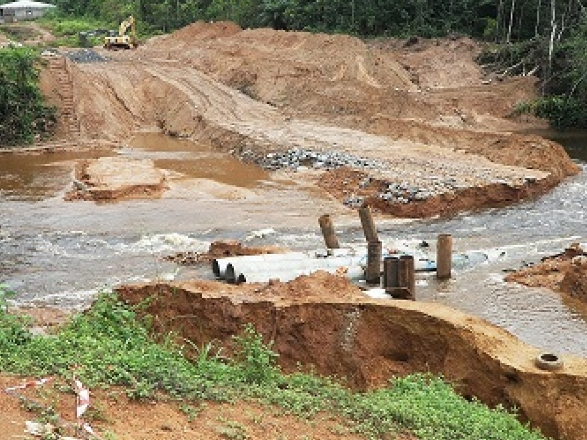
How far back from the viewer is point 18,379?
6.38 meters

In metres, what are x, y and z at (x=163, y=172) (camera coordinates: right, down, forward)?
(-4.62, -1.69, 25.25)

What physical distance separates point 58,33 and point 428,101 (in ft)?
113

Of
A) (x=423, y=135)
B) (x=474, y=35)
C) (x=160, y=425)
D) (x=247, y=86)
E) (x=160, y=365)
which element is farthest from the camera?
(x=474, y=35)

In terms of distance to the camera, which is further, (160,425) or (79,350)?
(79,350)

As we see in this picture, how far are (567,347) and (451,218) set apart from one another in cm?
819

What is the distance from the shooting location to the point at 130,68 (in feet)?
125

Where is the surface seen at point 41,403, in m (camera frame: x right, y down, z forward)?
(-2.11, 1.54, 5.91)

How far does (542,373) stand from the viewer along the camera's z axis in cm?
874

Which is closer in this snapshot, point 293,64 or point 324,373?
point 324,373

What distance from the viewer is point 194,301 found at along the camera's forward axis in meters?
10.4

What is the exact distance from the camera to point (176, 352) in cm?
903

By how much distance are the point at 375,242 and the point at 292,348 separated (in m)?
4.80

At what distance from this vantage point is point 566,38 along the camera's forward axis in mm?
40324

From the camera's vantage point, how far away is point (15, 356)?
22.8ft

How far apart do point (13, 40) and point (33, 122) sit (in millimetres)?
23431

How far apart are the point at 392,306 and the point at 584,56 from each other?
30.2 metres

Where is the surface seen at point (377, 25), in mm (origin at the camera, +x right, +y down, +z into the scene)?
(5787, -13448, 49699)

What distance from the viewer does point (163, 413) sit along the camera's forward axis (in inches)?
248

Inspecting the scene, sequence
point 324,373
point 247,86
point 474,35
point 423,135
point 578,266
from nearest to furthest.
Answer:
point 324,373, point 578,266, point 423,135, point 247,86, point 474,35

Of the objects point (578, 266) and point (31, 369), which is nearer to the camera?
point (31, 369)

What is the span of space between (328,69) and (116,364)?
33235mm

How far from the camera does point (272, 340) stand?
9.42 m
